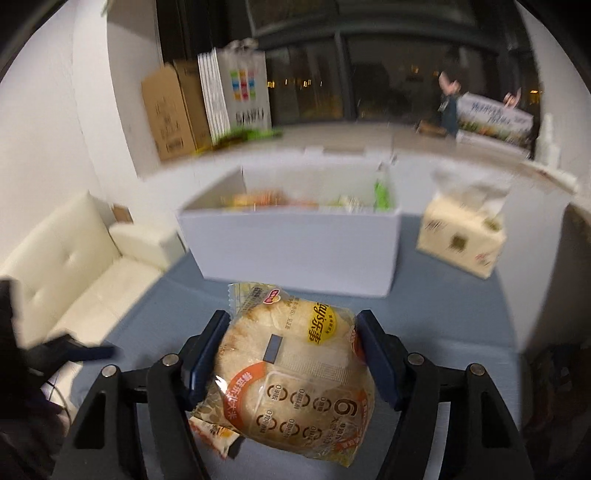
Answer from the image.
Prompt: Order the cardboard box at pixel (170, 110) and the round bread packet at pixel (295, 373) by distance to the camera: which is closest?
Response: the round bread packet

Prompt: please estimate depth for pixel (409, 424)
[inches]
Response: about 1.6 inches

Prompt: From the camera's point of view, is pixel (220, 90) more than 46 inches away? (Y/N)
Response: N

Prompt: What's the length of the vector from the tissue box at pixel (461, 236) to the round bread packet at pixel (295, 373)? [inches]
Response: about 11.7 inches

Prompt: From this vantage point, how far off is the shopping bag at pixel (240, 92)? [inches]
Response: about 28.0 inches

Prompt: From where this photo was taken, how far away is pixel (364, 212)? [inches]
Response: about 8.1 inches

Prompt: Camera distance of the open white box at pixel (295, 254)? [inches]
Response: about 10.2 inches

